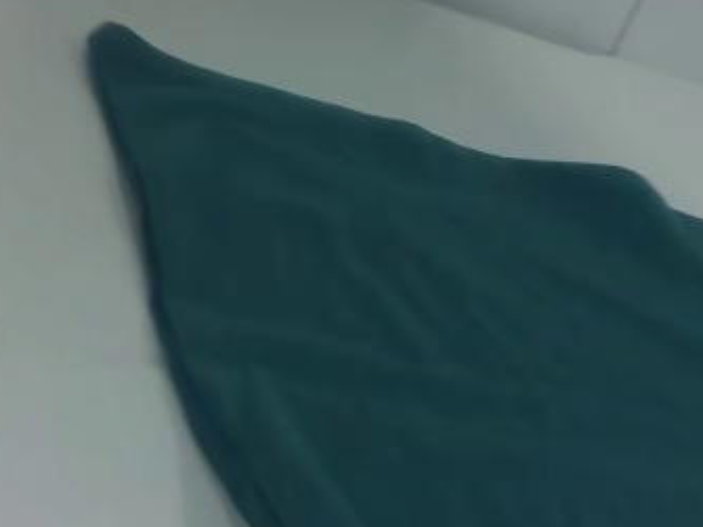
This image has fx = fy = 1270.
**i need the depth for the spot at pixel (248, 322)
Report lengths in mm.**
429

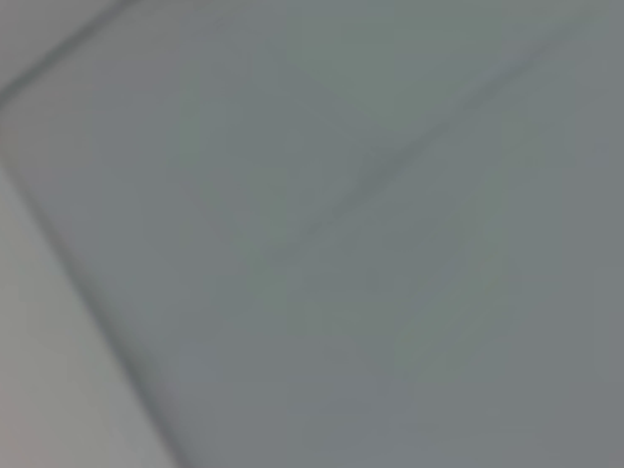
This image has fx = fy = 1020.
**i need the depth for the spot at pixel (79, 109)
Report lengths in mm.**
1054

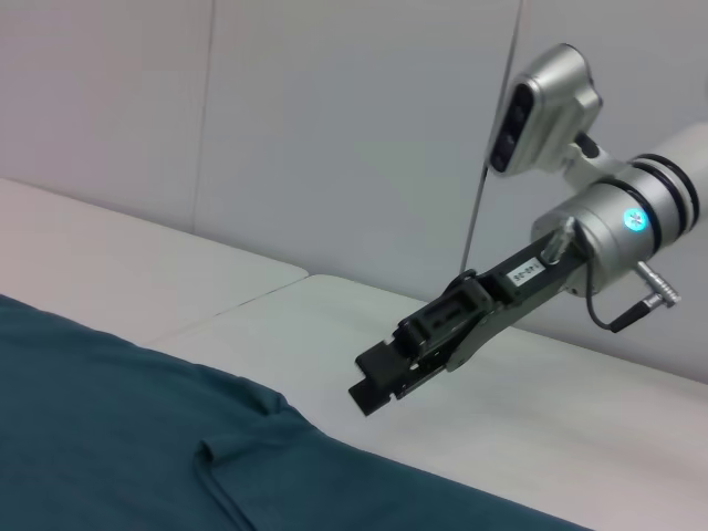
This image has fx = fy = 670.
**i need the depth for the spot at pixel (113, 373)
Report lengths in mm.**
504

